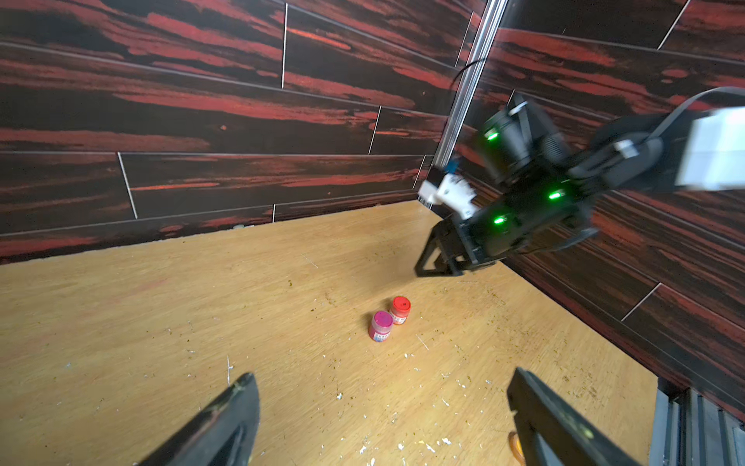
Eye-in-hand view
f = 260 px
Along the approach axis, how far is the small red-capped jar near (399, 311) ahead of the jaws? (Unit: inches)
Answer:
approximately 10.6 inches
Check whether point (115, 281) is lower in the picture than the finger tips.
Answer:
no
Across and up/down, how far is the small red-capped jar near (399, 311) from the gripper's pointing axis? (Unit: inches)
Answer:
right: 1.2 inches and down: 8.3 inches
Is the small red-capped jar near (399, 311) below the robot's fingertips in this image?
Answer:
no
